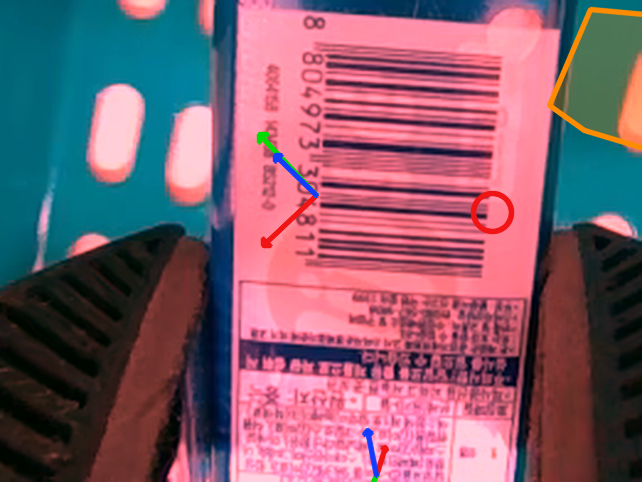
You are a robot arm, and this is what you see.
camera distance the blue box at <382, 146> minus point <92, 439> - 2 cm
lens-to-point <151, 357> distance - 10 cm
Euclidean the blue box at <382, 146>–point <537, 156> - 2 cm
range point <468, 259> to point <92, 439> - 5 cm
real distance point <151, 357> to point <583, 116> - 13 cm
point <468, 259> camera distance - 11 cm
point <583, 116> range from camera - 20 cm
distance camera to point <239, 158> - 11 cm
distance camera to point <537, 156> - 11 cm
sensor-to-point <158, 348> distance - 10 cm
